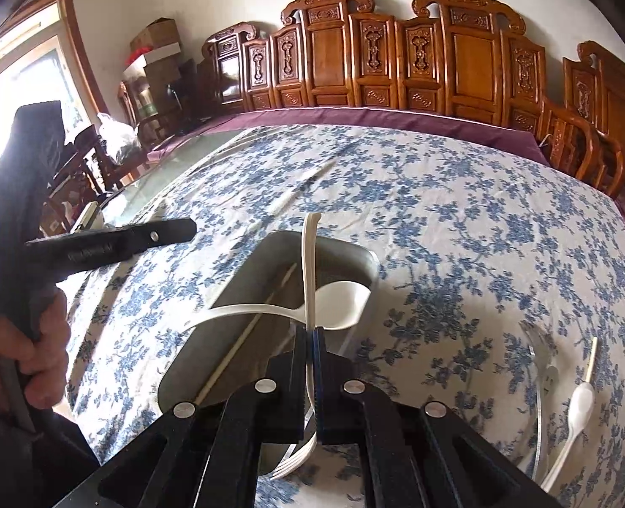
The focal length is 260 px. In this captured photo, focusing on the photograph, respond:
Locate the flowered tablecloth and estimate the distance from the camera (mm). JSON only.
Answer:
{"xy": [457, 223], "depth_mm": 306}

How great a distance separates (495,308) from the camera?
21.5cm

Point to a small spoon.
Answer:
[574,412]

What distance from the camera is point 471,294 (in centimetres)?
23.3

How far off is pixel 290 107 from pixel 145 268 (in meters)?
1.28

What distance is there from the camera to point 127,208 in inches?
22.12

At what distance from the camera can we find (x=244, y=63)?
1266mm

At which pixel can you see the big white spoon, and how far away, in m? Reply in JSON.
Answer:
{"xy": [340, 300], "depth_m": 0.235}

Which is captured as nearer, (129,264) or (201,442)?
(201,442)

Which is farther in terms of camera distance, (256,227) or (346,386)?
(256,227)

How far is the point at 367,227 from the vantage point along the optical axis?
327 millimetres

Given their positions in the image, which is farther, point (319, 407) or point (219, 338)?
point (219, 338)

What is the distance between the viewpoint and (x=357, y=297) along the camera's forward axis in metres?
0.23

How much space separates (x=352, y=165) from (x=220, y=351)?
1.218 ft

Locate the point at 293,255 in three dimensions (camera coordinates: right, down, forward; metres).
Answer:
(-0.020, 0.002, 0.280)

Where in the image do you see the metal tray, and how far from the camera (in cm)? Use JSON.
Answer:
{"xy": [354, 256], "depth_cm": 23.8}

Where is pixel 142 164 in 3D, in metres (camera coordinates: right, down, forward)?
(-1.154, -0.630, 1.426)

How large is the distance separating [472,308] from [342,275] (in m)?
0.14

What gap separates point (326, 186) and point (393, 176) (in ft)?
0.37

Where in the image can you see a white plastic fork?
(308, 282)

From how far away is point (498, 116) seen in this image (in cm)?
79.3

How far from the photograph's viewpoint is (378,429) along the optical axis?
0.06 m
